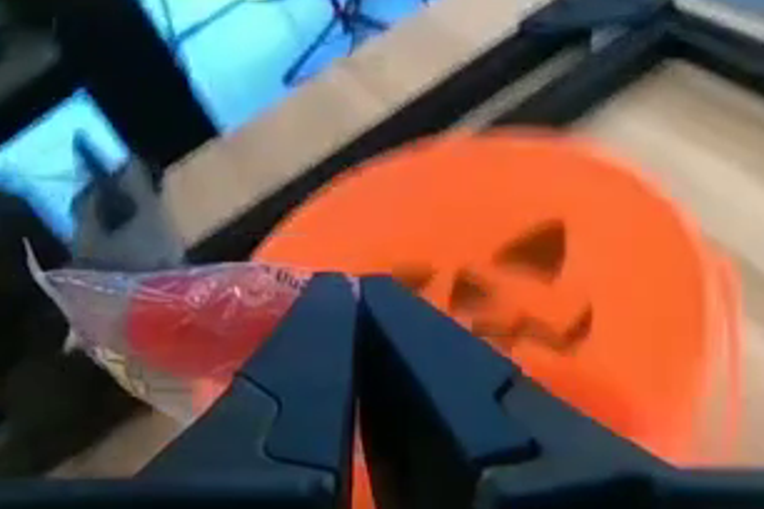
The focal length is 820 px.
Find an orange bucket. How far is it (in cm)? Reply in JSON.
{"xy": [570, 280], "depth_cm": 29.4}
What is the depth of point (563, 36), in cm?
45.6
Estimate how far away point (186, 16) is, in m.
2.822
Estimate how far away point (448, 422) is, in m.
0.067
